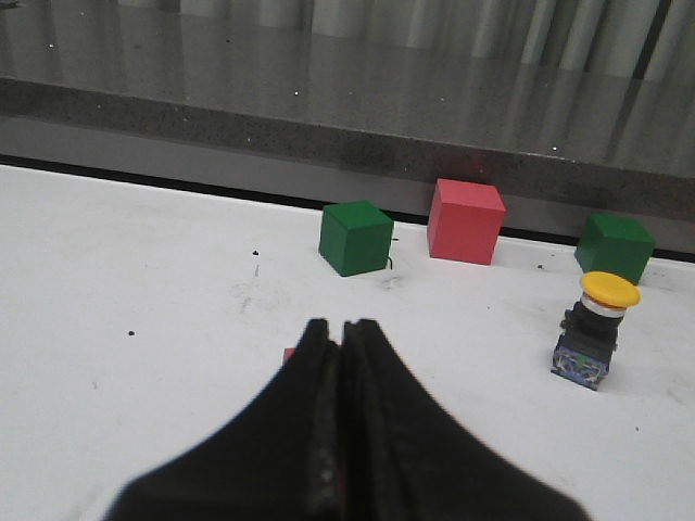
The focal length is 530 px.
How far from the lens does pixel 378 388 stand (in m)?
0.086

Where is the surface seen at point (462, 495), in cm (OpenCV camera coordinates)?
(1.2, 2.8, 5.8)

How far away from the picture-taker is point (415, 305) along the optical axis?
0.449 m

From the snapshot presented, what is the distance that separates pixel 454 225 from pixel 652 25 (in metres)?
0.863

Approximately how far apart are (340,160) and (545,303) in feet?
0.814

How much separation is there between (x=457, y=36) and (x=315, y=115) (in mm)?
678

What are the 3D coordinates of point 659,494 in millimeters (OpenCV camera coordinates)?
(180, 149, 310)

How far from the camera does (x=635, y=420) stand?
360 millimetres

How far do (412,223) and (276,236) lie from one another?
0.157 metres

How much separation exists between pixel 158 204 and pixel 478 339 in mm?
348

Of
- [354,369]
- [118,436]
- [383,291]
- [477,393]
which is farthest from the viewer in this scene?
[383,291]

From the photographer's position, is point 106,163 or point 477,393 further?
point 106,163

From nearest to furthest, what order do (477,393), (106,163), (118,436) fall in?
(118,436) → (477,393) → (106,163)

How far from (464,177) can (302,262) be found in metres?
0.198

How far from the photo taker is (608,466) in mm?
323

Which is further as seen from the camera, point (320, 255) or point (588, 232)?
point (588, 232)

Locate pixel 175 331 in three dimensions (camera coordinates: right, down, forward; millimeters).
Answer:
(-125, 69, 385)

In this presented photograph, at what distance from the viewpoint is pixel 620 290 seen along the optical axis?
1.183 ft

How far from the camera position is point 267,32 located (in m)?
1.056

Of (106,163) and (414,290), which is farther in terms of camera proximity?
(106,163)

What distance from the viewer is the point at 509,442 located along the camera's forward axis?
33.1 centimetres

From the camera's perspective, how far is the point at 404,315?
43.5 cm

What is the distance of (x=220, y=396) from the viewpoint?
336 mm
